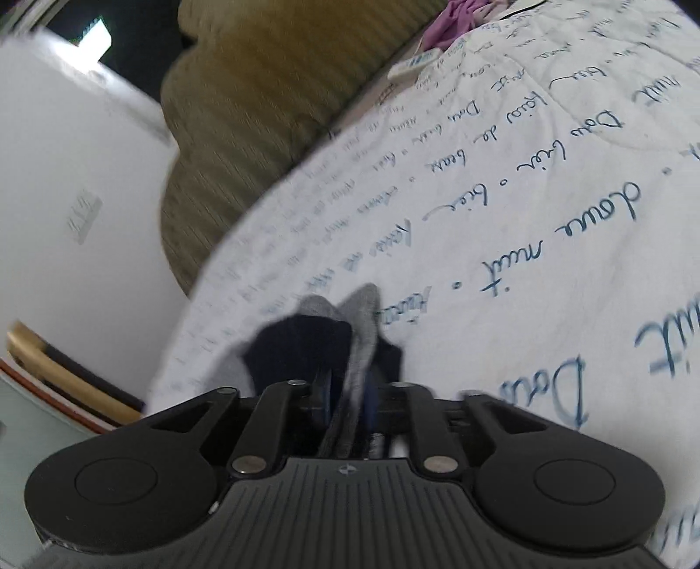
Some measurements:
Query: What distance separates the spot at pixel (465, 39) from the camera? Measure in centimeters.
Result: 33.7 cm.
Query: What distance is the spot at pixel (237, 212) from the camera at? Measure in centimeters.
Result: 95.1 cm.
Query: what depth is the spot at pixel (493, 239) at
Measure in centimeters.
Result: 16.4 cm.
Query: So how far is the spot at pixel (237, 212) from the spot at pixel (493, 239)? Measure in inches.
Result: 36.2 in.
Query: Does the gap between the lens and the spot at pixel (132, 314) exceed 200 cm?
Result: No.
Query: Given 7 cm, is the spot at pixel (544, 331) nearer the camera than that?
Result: No.
